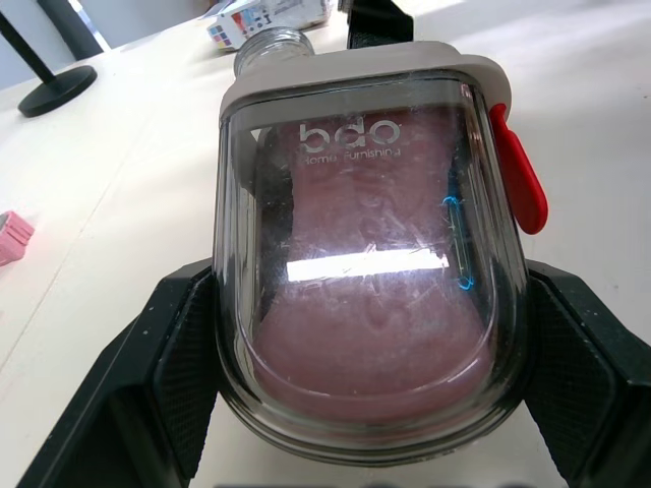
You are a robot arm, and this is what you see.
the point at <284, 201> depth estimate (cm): 8.7
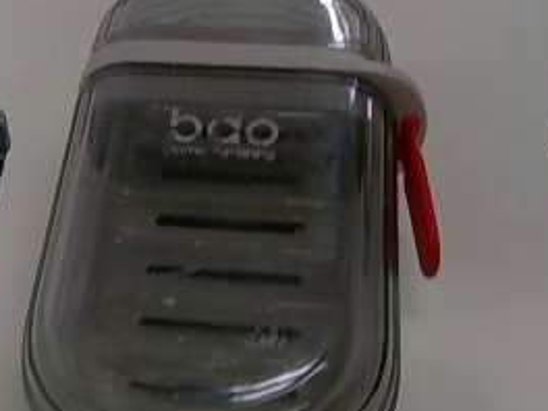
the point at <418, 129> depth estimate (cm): 16.2
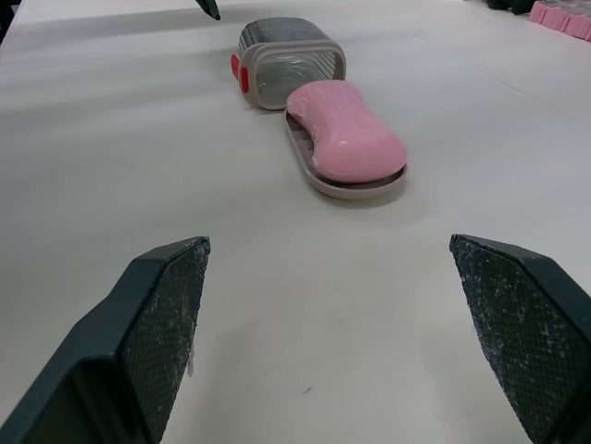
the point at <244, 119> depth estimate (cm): 26.8
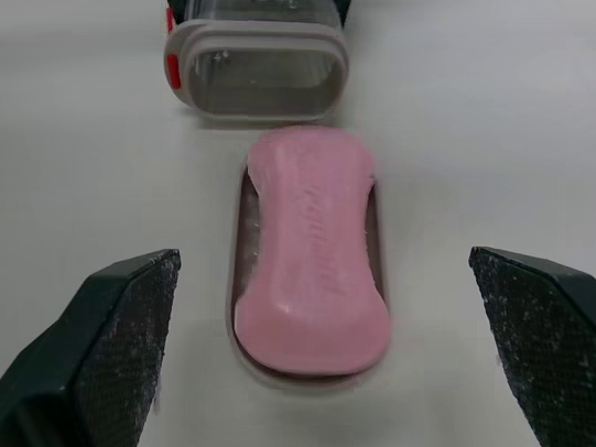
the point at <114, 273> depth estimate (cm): 7.5
